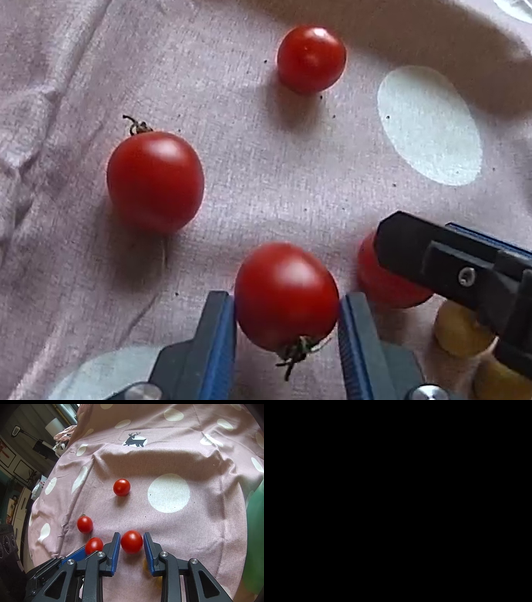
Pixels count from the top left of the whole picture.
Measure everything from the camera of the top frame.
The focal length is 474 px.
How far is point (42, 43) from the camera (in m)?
0.112
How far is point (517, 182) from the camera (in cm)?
23.3
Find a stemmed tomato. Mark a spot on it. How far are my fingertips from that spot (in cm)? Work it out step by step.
Where the fingertips would meet: at (292, 312), depth: about 13.1 cm
Stemmed tomato: at (284, 298), depth: about 11.2 cm
Forward = object depth - fingertip depth = 11.2 - 13.1 = -1.9 cm
Right of the fingertips: about -0.2 cm
Down from the fingertips: about -0.8 cm
Total distance = sqrt(forward^2 + right^2 + down^2) = sqrt((-1.9)^2 + (-0.2)^2 + (-0.8)^2) = 2.1 cm
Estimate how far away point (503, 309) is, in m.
0.082
